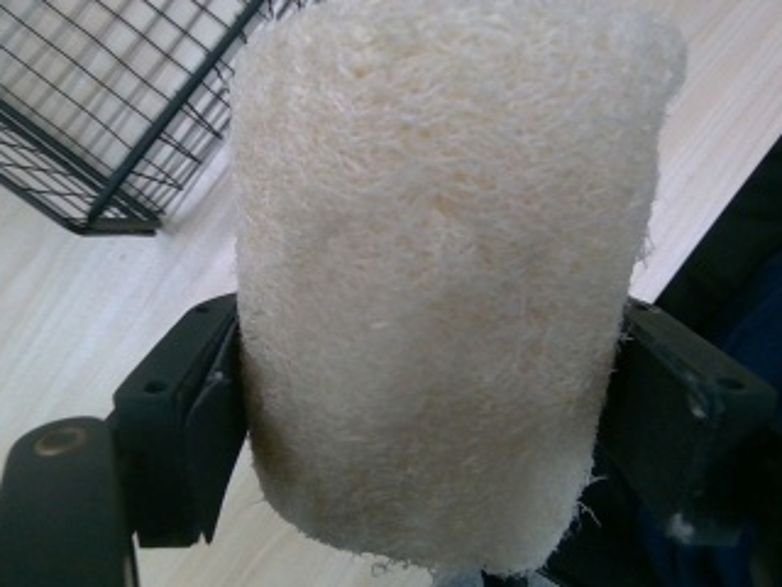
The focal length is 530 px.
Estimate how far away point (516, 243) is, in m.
0.061
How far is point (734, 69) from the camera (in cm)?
24.7
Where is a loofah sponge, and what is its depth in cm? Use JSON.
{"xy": [448, 123], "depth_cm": 5.6}
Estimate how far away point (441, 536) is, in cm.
7.7
